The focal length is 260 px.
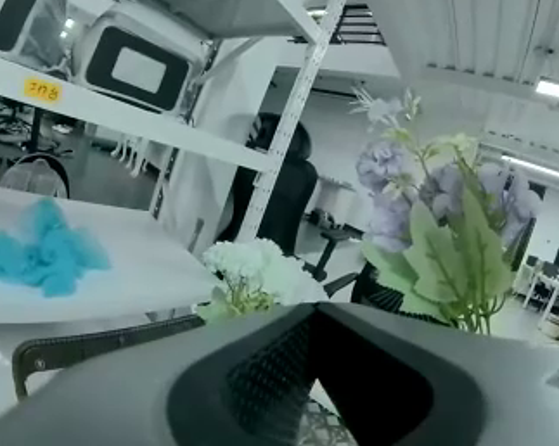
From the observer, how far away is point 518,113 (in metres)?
2.543

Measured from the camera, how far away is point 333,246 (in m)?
1.316

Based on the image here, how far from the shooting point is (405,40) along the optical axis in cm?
219.1

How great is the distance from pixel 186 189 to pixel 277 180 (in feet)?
1.313

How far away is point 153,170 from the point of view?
3.445 meters

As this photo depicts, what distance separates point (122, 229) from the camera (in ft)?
2.920

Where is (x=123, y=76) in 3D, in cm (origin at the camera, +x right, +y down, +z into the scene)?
(-38.0, -33.1, 52.0)

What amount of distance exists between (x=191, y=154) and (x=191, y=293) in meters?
0.632

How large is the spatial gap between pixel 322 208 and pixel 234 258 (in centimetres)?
422.2

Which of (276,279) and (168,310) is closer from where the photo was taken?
(276,279)

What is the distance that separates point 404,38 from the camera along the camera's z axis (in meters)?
2.161

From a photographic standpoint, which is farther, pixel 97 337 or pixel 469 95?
pixel 469 95

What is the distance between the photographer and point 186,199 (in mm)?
1107

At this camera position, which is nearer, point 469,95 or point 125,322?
point 125,322

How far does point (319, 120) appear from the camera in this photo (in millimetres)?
4482

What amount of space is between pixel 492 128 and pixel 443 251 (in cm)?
495.7

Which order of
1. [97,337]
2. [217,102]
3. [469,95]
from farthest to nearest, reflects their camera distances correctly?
[469,95] > [217,102] > [97,337]

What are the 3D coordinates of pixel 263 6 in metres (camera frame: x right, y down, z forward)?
(-0.059, -0.607, 0.587)

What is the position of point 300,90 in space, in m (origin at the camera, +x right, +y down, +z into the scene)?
(0.057, -0.391, 0.708)

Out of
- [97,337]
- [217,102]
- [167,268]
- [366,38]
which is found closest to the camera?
[97,337]

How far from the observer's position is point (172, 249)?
3.032 feet

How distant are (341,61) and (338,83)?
0.864 m
